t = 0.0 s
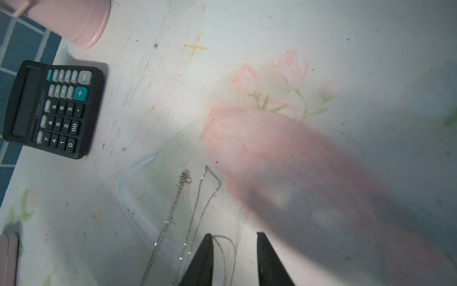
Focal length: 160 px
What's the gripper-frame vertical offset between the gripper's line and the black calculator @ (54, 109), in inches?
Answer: 1.3 inches up
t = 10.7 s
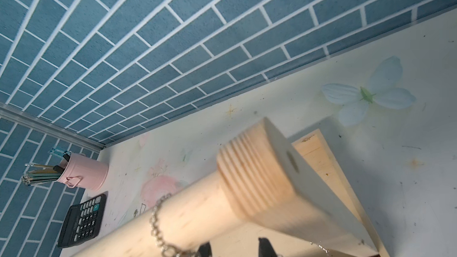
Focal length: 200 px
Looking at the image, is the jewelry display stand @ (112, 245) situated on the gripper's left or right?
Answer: left
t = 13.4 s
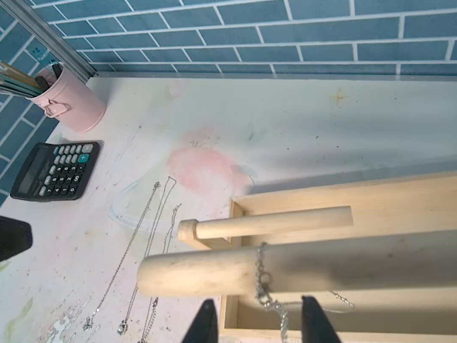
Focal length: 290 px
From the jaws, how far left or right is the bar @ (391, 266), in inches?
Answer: 2.0 inches right
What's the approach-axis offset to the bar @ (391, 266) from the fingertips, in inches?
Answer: about 0.6 inches
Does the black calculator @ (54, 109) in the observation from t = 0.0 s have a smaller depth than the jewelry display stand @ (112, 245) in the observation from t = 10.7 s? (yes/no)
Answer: no
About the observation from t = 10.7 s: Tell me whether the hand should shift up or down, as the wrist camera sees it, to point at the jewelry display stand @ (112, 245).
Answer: up
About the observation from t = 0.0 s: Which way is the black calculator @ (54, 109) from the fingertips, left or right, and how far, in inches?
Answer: 9.7 inches left
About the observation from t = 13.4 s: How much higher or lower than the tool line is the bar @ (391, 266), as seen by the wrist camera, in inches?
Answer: 0.1 inches up
